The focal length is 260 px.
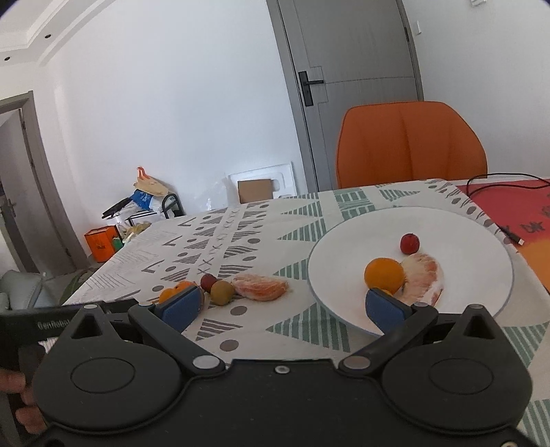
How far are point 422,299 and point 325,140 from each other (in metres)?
1.518

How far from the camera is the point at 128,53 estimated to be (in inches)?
53.49

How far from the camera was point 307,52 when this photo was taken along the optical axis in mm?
1317

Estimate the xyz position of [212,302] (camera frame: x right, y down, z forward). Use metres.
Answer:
(-0.081, 0.085, 0.277)

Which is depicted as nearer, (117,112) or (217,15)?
(217,15)

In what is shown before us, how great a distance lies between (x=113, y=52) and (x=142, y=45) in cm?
31.2

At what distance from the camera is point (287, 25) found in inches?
48.74

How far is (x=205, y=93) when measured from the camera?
1501 mm

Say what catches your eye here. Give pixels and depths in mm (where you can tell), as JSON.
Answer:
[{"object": "grey door", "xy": [347, 69], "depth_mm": 1336}, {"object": "red mat", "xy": [512, 203]}, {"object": "white plate", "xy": [347, 248], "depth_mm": 278}, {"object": "red fruit", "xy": [410, 243], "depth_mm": 259}, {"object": "black cable", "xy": [509, 233]}, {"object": "orange chair", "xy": [409, 144], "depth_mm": 669}]

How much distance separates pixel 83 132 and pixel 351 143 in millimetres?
2322

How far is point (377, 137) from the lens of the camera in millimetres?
658

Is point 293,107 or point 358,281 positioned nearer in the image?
point 358,281

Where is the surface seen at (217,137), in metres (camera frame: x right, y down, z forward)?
(-0.443, -0.614, 1.635)

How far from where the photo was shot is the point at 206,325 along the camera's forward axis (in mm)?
245

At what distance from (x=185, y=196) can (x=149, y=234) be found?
56.77 inches

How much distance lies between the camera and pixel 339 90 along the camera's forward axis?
55.38 inches

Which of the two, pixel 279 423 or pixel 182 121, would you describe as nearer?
pixel 279 423

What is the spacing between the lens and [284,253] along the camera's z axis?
331 mm
